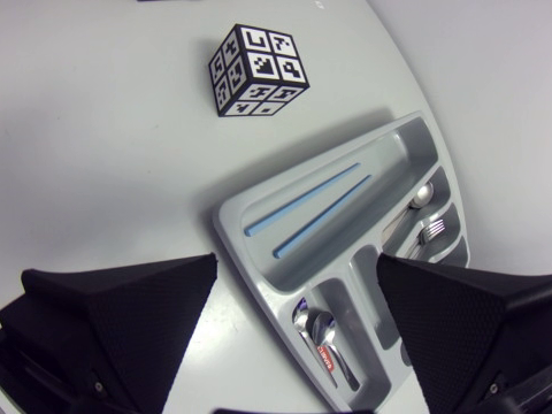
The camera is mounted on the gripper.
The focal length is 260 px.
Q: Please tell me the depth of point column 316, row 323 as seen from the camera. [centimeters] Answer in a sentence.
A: The camera is separated from point column 316, row 323 by 22.0 cm.
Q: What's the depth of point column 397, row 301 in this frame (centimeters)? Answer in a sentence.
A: The distance from the camera to point column 397, row 301 is 8.1 cm.
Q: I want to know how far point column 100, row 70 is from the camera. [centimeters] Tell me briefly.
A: Point column 100, row 70 sits 16.1 cm from the camera.
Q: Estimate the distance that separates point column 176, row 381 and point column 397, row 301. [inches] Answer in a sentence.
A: In the real scene, point column 176, row 381 and point column 397, row 301 are separated by 6.9 in, point to point.
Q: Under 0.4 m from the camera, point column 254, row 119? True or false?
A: True.
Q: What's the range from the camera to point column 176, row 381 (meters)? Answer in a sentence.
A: From where the picture was taken, point column 176, row 381 is about 0.158 m away.
